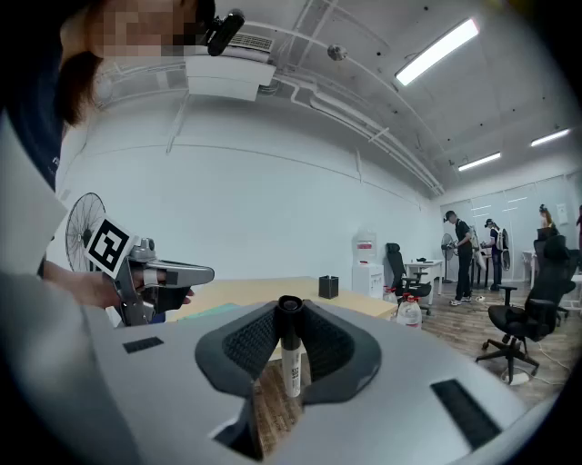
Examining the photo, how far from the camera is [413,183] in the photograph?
2.842m

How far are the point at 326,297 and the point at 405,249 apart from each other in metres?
2.533

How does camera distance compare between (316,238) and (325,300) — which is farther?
(316,238)

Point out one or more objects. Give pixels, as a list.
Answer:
- marker (291, 358)

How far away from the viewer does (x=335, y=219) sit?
1664 mm

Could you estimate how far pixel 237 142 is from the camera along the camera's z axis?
1.340m

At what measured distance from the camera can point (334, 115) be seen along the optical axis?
1426 mm

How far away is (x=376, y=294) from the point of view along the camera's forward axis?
1.411 metres

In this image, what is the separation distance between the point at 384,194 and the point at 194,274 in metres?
2.783

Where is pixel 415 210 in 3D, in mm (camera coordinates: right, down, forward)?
(2973, -521, 2635)

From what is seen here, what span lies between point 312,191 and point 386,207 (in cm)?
151.1

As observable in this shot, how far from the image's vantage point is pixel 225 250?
118.6cm

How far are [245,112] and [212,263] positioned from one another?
74.77 inches

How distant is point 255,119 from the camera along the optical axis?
1.459 meters

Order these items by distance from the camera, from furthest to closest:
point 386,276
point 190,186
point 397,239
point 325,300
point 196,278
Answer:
point 397,239 > point 386,276 > point 190,186 > point 325,300 > point 196,278

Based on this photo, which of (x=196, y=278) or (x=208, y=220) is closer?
(x=196, y=278)

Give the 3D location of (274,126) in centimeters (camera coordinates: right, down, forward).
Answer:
(-23.1, -138.3, 153.7)

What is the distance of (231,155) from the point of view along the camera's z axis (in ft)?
4.248
